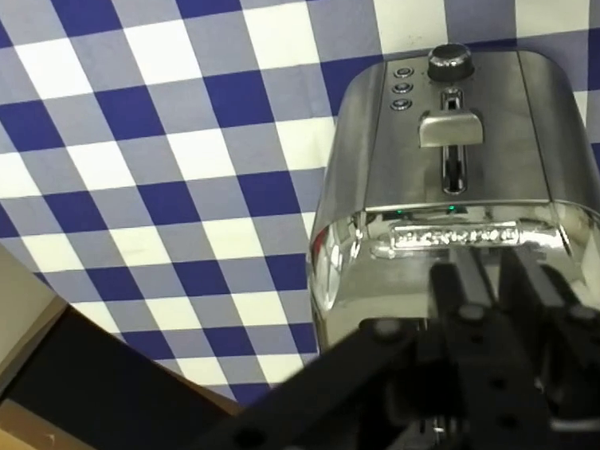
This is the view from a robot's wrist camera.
If I'm looking through this camera, how far away is the surface at x=182, y=198? (in mm)
494
Estimate how far from the lens the surface at x=478, y=22 is. (in mm)
353
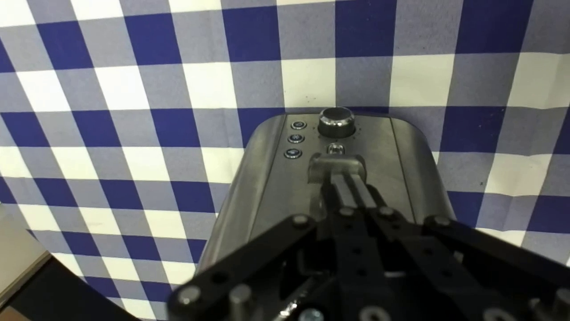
If I'm looking through this camera, how far away is the toaster seen at x=285, y=195? (in mm)
182
Estimate how far from the lens the surface at x=90, y=63 is. (in mm)
296
